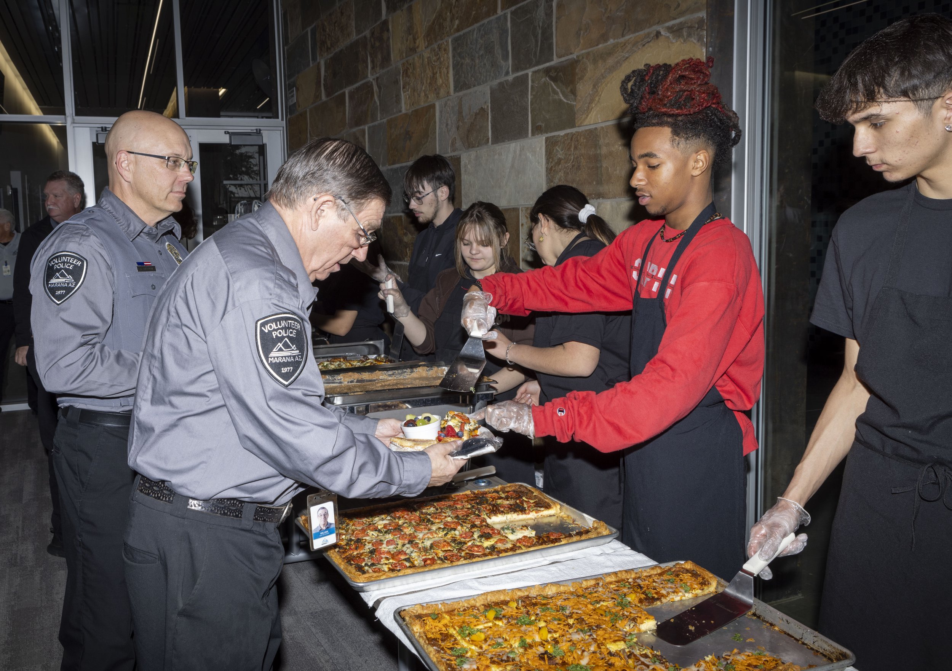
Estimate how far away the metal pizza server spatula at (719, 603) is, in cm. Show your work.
Opposite edges: (657, 635), (795, 535)
Physical size ≈ 35.6 cm
Size in the image = √((795 - 657)² + (635 - 535)²) = 170 px
Focal length ≈ 710 px
Depth = focal length × physical size / size in the image = 710 × 35.6 / 170 = 148.7 cm
